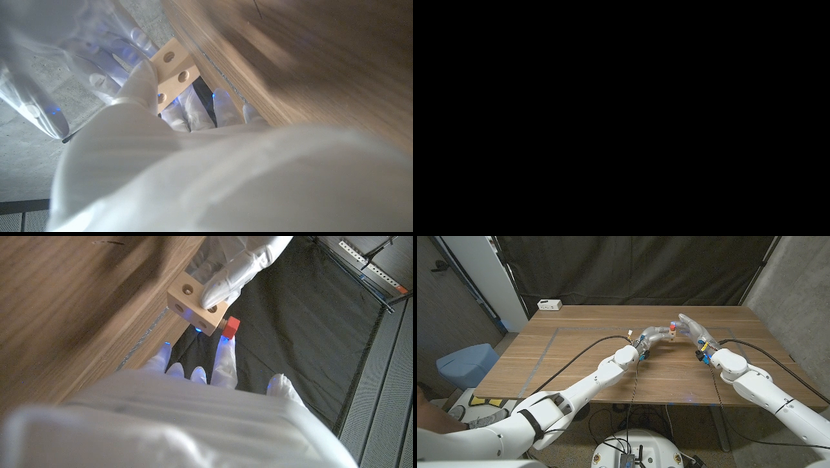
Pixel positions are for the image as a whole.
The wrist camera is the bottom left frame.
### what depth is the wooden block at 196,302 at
I'd say 13.3 centimetres.

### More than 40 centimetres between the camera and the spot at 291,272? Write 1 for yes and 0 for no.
1

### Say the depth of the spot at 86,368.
The camera is 22.6 centimetres from the spot at 86,368.

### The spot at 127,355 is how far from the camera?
Depth: 31.7 centimetres.

